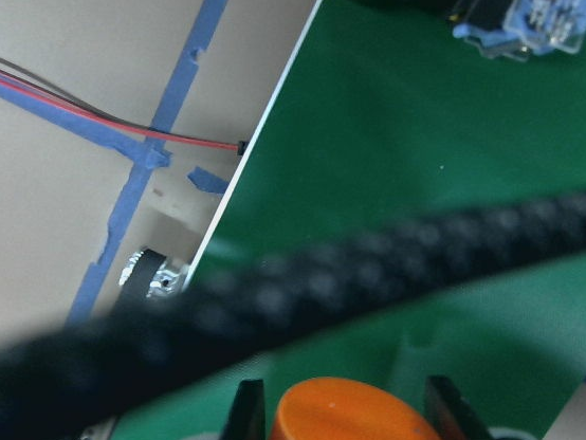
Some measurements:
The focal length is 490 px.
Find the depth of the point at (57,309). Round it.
10 inches
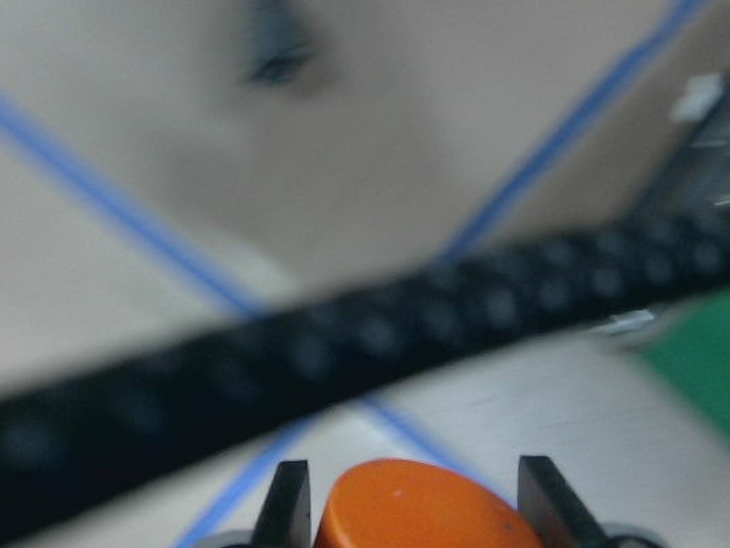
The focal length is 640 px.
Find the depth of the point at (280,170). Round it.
10 inches
